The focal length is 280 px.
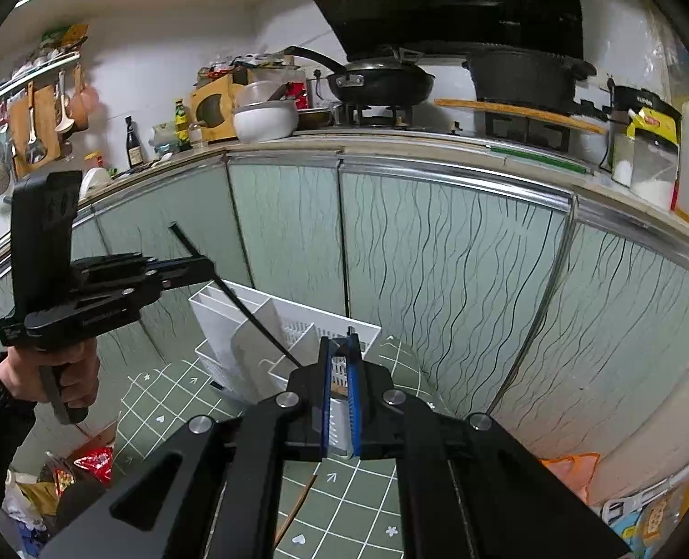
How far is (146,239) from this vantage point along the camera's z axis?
650mm

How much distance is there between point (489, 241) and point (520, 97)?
358mm

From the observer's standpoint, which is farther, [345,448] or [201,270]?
[345,448]

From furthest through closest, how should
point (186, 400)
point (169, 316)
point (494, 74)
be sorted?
point (169, 316), point (494, 74), point (186, 400)

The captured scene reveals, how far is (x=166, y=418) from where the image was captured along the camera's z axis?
0.353 m

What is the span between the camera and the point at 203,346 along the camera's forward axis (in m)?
0.357

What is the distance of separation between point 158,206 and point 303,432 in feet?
2.693

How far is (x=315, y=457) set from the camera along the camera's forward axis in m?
0.066

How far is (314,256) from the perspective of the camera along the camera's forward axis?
2.396 ft

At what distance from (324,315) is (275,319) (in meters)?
0.072

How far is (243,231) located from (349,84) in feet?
1.911

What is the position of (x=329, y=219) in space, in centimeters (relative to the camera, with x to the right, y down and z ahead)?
(-3.4, -13.9, 63.7)

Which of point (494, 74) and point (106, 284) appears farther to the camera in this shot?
point (494, 74)

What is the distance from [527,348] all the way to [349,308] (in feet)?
1.502

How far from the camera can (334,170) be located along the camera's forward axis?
21.95 inches

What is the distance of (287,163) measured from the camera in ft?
2.064

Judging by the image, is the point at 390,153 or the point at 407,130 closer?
the point at 390,153

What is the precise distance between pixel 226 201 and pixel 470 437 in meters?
0.934

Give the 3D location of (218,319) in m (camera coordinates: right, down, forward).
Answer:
(-0.152, 0.048, 0.309)

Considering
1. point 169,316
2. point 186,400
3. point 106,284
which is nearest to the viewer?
point 106,284

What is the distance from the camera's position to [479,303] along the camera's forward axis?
0.492 metres

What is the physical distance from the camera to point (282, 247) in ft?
2.640

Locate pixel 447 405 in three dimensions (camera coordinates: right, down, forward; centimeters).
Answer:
(28.8, 34.8, 67.9)
